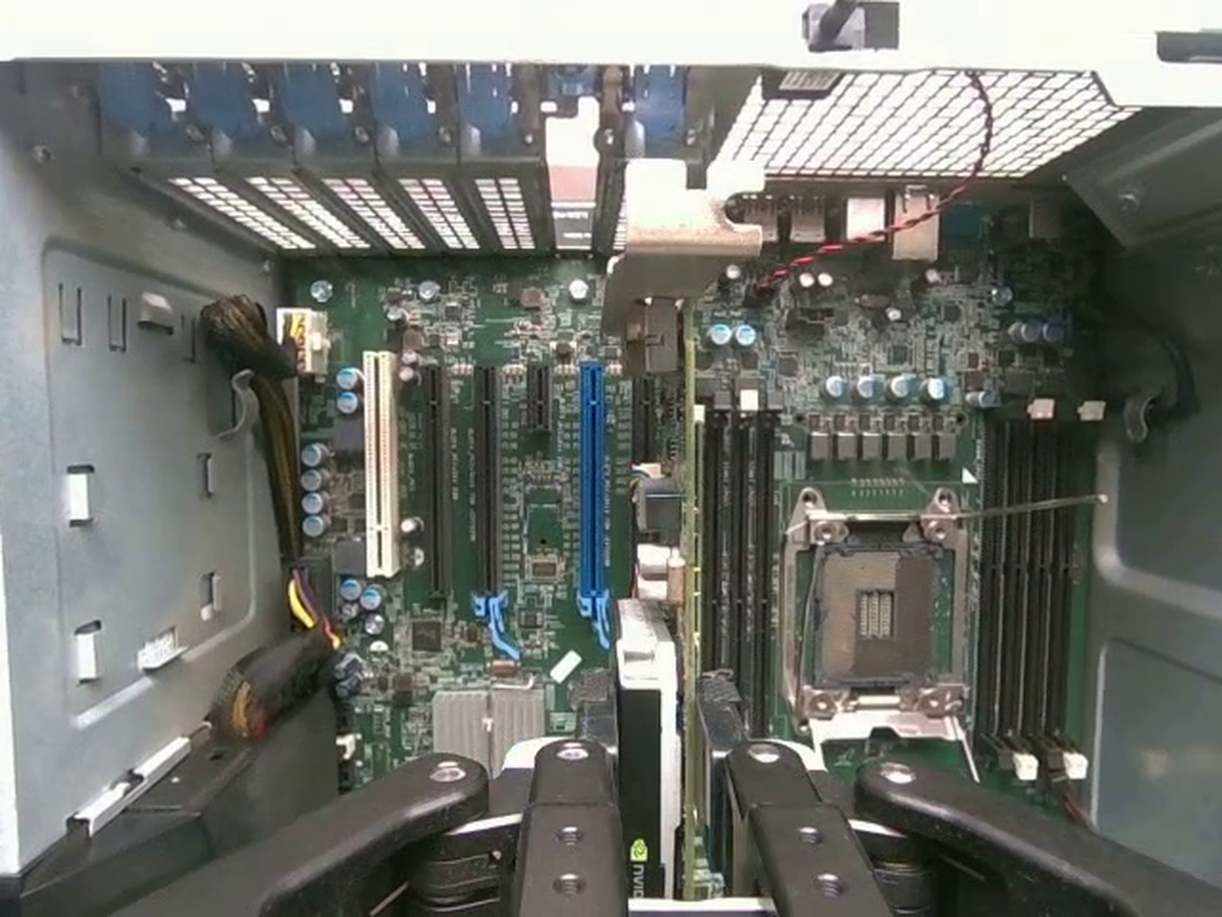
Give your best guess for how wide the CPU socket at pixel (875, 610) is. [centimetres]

About 7.7 centimeters.

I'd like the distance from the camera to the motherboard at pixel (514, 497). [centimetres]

About 29.9 centimeters.

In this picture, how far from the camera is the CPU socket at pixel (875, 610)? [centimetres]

About 30.5 centimeters.

